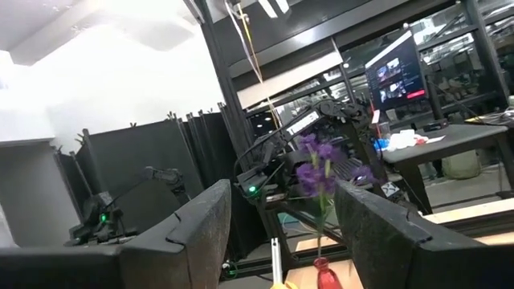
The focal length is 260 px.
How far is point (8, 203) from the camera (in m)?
2.86
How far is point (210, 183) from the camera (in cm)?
287.1
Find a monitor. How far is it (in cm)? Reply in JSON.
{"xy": [393, 68], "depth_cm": 130.5}
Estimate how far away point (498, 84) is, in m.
3.11
